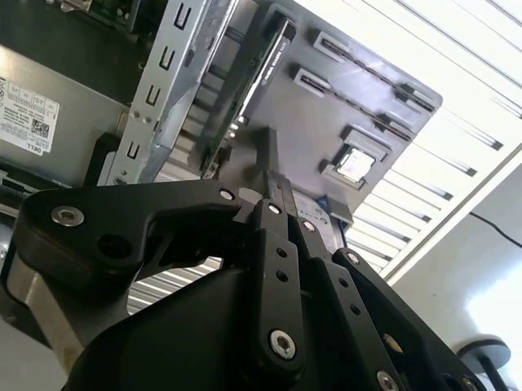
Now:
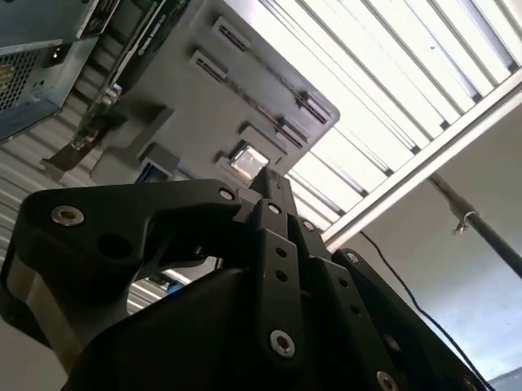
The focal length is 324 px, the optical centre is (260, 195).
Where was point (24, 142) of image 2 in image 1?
hidden
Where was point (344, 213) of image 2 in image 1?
[451, 196]
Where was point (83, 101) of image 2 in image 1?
[190, 139]
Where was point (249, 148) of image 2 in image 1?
[354, 151]
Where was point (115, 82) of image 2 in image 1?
[241, 115]
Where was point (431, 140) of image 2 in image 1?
out of view
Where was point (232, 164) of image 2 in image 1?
[338, 170]
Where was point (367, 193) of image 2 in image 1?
[474, 171]
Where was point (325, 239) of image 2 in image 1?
[433, 226]
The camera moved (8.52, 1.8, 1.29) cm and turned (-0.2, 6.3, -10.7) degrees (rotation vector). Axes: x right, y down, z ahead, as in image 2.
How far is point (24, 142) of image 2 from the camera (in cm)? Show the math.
Same point in image 1: hidden, so can't triangulate
Estimated depth ≈ 37.3 cm
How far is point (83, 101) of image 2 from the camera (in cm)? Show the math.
Same point in image 1: (190, 139)
Lens distortion: small
Without the rotation = (190, 139) rotated by (0.2, -6.3, 10.7) degrees = (164, 120)
Disparity in x = 164 − 83 = 81 px
Pixels from centre = 164 − 260 = -96 px
Depth = (focal length × move right − pixels from centre × move ahead) ÷ disparity = (324 × 8.52 − (-96) × 1.29) ÷ 81 = (2760.48 − (-123.84)) ÷ 81 = 2884.32 ÷ 81 = 35.6 cm
